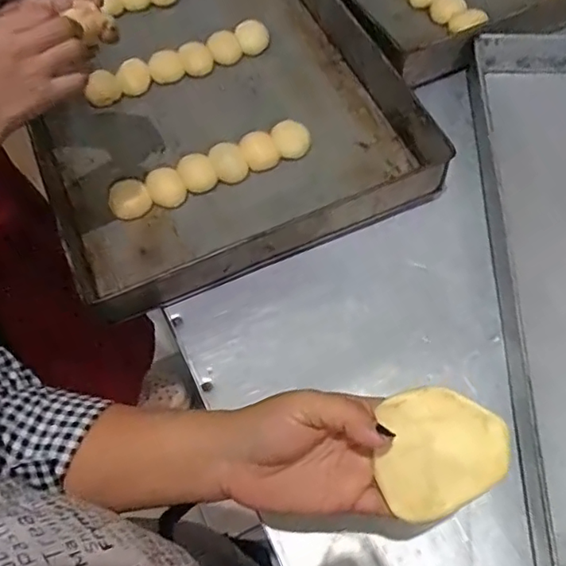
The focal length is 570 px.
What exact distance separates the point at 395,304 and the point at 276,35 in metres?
0.49

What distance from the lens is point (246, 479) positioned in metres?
0.35

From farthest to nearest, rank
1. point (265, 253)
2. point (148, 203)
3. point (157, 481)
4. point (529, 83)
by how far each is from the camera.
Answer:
point (529, 83) → point (148, 203) → point (265, 253) → point (157, 481)

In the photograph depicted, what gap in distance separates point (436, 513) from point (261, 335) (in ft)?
0.98

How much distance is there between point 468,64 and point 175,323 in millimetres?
508

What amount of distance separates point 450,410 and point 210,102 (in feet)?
1.93

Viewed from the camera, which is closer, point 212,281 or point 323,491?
point 323,491

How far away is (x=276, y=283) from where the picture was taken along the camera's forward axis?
24.39 inches

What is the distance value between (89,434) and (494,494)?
34.9 centimetres

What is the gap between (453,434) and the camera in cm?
33.4

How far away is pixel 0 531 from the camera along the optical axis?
0.23 metres

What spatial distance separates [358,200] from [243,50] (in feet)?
1.13

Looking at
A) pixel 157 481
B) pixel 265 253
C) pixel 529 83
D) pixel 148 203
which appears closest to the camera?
pixel 157 481

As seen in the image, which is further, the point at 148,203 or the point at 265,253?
the point at 148,203

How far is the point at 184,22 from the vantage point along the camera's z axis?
86.2 cm

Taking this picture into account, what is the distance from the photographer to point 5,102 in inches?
18.75

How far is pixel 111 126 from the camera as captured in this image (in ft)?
2.50

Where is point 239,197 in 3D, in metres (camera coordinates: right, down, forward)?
(-0.050, -0.100, 0.677)

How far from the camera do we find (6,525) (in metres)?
0.23

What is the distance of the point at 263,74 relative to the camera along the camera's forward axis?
80.1cm

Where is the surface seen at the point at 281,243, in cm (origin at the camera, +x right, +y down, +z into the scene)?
(-0.1, -4.1, 60.1)

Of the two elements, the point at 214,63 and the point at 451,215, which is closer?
the point at 451,215

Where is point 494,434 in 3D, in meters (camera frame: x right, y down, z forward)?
(0.124, 0.089, 0.326)
